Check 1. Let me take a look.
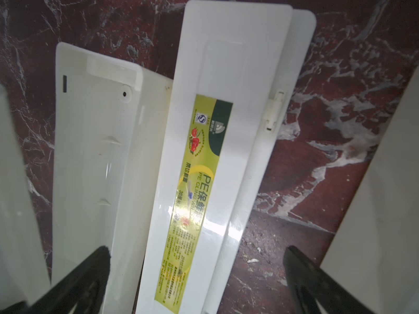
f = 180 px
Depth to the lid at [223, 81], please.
roughly 13.0 centimetres
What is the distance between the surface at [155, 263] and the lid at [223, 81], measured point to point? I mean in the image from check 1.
roughly 18.0 centimetres
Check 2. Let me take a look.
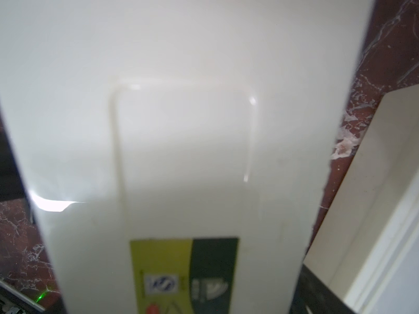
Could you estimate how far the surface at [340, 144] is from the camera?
roughly 20.4 centimetres
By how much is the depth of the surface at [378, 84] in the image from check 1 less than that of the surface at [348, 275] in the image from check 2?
2.4 centimetres
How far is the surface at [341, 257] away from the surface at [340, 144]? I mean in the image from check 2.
roughly 10.6 centimetres
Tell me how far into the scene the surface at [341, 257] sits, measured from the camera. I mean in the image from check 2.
roughly 16.9 centimetres
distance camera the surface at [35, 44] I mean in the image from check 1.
roughly 22.8 centimetres
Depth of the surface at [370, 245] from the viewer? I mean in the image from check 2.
roughly 14.5 centimetres
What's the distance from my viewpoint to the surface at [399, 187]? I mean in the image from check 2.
roughly 13.8 centimetres
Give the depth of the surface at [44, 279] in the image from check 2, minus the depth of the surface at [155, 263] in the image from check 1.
13.5 centimetres
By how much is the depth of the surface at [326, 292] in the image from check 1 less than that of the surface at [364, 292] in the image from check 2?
7.8 centimetres
